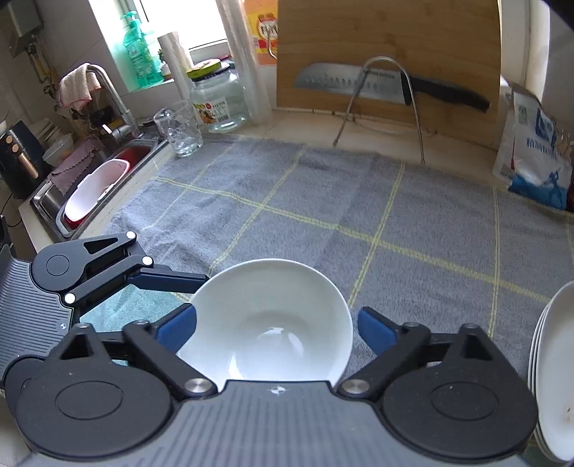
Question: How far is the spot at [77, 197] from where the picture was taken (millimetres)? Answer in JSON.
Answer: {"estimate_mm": 574}

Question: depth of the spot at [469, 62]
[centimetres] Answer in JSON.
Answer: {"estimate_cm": 22.4}

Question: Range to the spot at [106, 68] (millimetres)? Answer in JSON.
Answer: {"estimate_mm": 638}

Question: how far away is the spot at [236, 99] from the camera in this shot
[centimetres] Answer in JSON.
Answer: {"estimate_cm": 48.3}

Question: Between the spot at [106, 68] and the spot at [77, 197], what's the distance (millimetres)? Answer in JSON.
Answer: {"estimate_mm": 495}

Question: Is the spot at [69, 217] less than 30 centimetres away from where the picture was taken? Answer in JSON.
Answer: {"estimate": false}

